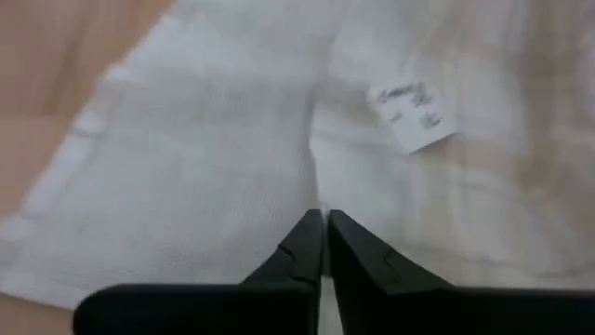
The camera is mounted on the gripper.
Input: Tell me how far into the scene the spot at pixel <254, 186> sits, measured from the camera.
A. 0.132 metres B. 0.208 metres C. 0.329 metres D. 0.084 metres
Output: A. 0.132 metres
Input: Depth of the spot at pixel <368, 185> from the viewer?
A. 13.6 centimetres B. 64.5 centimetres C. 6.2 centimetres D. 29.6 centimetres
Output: A. 13.6 centimetres
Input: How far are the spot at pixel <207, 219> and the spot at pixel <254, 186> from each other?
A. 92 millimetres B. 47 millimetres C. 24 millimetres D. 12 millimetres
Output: C. 24 millimetres
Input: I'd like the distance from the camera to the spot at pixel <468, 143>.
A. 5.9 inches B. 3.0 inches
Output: A. 5.9 inches
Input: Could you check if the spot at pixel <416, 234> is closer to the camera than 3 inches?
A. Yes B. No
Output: B. No
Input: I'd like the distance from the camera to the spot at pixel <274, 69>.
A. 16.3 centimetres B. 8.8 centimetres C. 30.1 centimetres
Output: A. 16.3 centimetres
